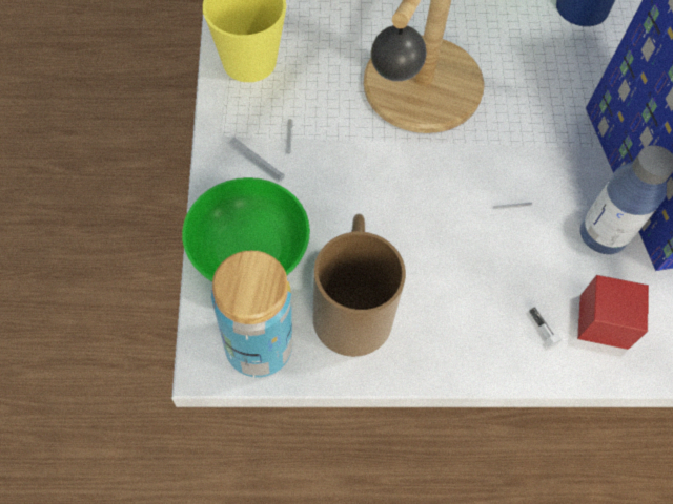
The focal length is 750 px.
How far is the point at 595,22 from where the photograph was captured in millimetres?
861

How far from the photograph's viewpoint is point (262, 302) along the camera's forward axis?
0.545m

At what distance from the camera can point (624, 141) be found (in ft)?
2.434

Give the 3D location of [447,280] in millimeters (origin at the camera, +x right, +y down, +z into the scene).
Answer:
(103, 27, 710)

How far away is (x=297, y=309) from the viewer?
2.263ft

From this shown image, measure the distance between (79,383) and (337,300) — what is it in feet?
3.381

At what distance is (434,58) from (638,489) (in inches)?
43.14

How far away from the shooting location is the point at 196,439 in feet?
4.919

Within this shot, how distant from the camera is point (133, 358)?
1.572 m

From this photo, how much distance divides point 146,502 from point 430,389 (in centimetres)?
97.0

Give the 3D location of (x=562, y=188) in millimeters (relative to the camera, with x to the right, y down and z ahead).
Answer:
(224, -63, 763)

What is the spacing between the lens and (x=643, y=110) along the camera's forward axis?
0.702 meters

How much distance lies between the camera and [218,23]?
0.789 m

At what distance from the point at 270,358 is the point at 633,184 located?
1.104 feet

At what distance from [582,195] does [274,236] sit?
0.307 metres

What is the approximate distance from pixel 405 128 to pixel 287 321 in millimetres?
289

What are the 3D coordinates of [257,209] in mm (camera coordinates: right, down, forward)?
(-77, -41, 726)

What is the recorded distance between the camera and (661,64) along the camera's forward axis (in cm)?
66.2
